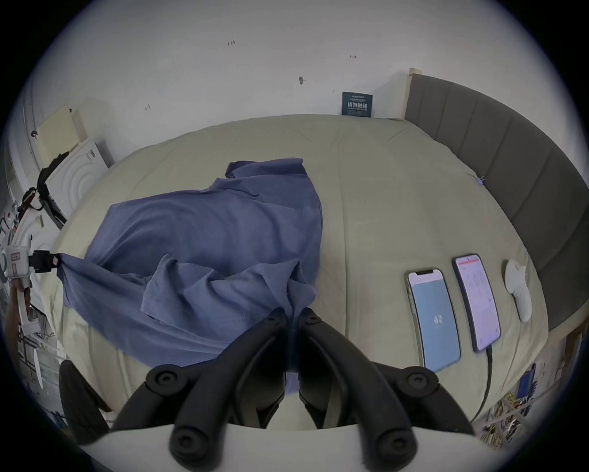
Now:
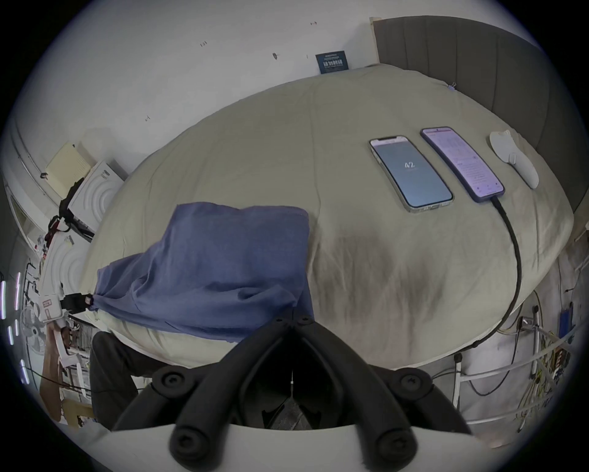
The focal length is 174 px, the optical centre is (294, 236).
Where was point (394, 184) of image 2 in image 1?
[420, 344]
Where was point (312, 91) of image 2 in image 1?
[342, 148]
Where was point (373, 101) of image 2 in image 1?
[412, 196]
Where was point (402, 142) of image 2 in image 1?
[437, 281]
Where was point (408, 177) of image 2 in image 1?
[433, 335]
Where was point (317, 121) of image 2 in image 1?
[352, 214]
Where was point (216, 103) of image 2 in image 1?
[225, 114]
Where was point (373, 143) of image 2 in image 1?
[410, 277]
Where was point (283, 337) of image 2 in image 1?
on the gripper
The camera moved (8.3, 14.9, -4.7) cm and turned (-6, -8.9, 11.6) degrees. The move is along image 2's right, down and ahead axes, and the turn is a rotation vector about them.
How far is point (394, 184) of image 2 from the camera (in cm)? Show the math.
Match in image 1: (420, 344)
Lens distortion: too large to triangulate
Estimated depth ≈ 18.6 cm
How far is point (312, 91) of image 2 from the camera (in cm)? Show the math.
Match in image 1: (342, 148)
Lens distortion: too large to triangulate
Estimated depth ≈ 43.6 cm
